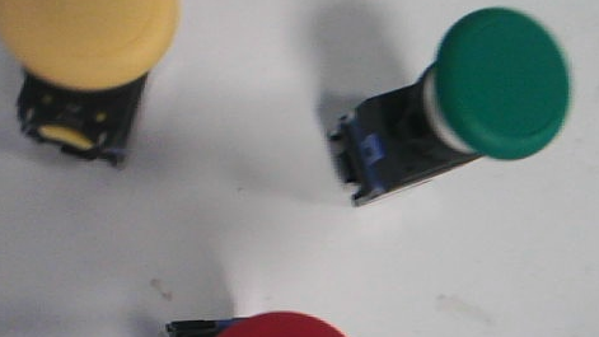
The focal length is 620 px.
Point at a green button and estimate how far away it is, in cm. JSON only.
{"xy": [501, 74], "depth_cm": 15.8}
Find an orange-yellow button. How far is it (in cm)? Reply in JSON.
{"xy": [89, 28], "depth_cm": 13.4}
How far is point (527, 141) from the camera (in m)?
0.157
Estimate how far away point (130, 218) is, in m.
0.208
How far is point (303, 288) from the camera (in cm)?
22.0
